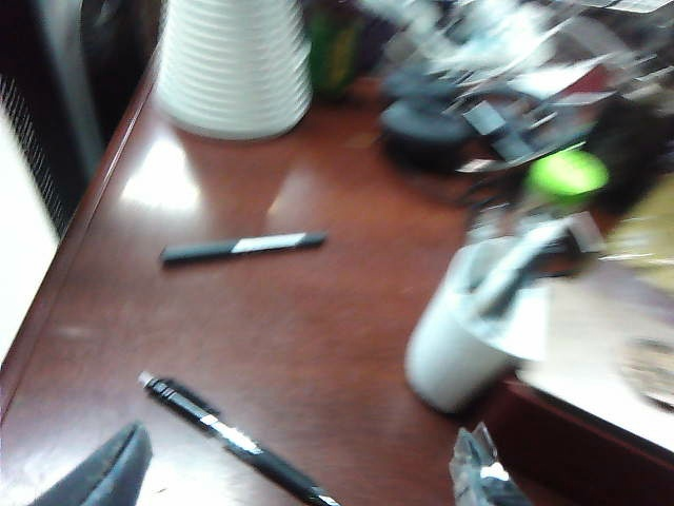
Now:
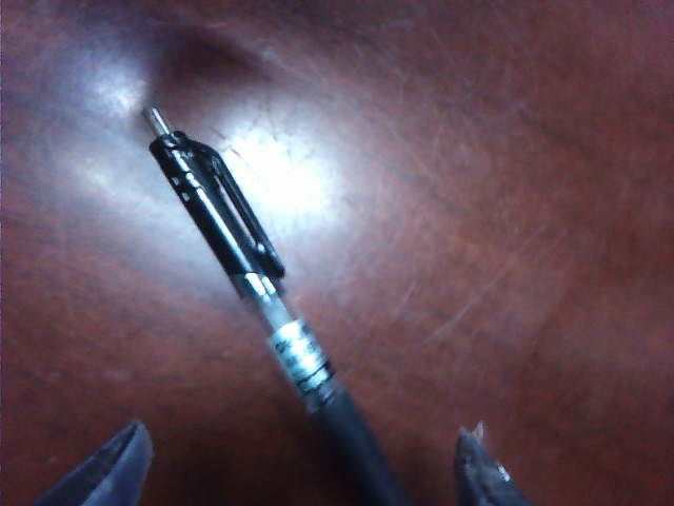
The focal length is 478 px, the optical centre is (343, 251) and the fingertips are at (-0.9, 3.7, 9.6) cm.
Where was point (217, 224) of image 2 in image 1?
[182, 406]
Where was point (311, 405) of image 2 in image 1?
[250, 458]
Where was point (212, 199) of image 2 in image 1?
[176, 397]
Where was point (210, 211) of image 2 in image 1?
[177, 403]
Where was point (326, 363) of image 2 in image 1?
[254, 440]
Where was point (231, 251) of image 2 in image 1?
[192, 411]
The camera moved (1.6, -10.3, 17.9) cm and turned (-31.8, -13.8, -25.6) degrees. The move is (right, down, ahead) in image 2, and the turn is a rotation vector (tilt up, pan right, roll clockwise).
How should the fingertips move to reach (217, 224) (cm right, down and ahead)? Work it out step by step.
Same point in image 1: (182, 406)
Lens distortion: small
Without the rotation = (182, 406) rotated by (31.8, 13.8, 25.6) degrees = (311, 83)
Disparity in y = 83 - 224 = -141 px
Pixels from centre = 83 - 251 = -168 px
Depth = (focal length * move down - pixels from centre * move ahead) / disparity = (478 * (-10.3) - (-168) * 17.9) / (-141) = (-4923.4 - (-3007.2)) / (-141) = -1916.2 / (-141) = 13.6 cm
Right of the camera = (x - centre x) * depth / focal length = (217 - 343) * 13.6 / 478 = -3.6 cm
Down from the camera = (y - centre y) * depth / focal length = (224 - 251) * 13.6 / 478 = -0.8 cm
From the fingertips = (right, down, depth) - fingertips = (-3.6, -0.8, 13.6) - (-0.9, 3.7, 9.6) = (-2.7, -4.5, 4.0) cm
Would the fingertips close on that exact spot? no
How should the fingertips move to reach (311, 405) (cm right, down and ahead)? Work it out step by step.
Same point in image 1: (250, 458)
Lens distortion: small
Without the rotation = (250, 458) rotated by (31.8, 13.8, 25.6) degrees = (351, 156)
Disparity in y = 156 - 405 = -249 px
Pixels from centre = 156 - 251 = -95 px
Depth = (focal length * move down - pixels from centre * move ahead) / disparity = (478 * (-10.3) - (-95) * 17.9) / (-249) = (-4923.4 - (-1700.5)) / (-249) = -3222.9 / (-249) = 12.9 cm
Right of the camera = (x - centre x) * depth / focal length = (311 - 343) * 12.9 / 478 = -0.9 cm
Down from the camera = (y - centre y) * depth / focal length = (405 - 251) * 12.9 / 478 = 4.2 cm
From the fingertips = (right, down, depth) - fingertips = (-0.9, 4.2, 12.9) - (-0.9, 3.7, 9.6) = (0.0, 0.5, 3.3) cm
Would the fingertips close on that exact spot? no
